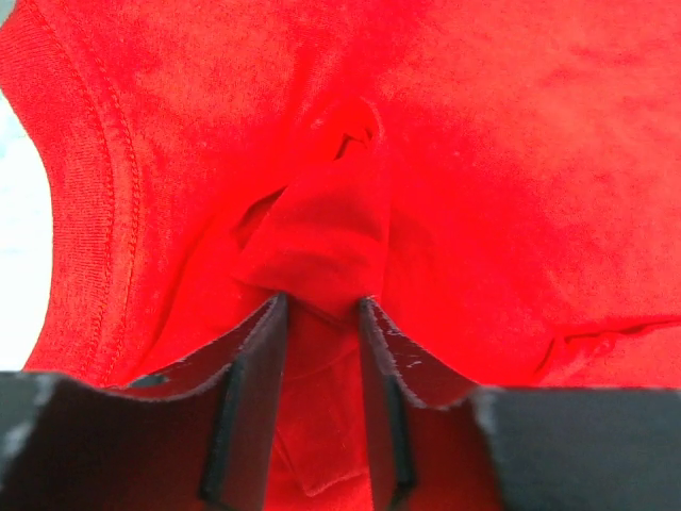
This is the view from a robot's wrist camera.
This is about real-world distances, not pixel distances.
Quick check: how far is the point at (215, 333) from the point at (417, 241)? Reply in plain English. Close to 82 mm.
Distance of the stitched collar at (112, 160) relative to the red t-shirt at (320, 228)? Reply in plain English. I get 71 mm.
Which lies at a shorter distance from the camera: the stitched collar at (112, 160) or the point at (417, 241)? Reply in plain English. The stitched collar at (112, 160) is closest.
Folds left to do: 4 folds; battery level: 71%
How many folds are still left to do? 4 folds
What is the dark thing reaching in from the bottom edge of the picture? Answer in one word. Gripper
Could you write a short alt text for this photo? A dark two-fingered gripper reaches over a wrinkled piece of red fabric with a stitched edge.
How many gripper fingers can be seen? Two fingers
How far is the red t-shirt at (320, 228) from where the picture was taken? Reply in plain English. Maybe 143 mm.
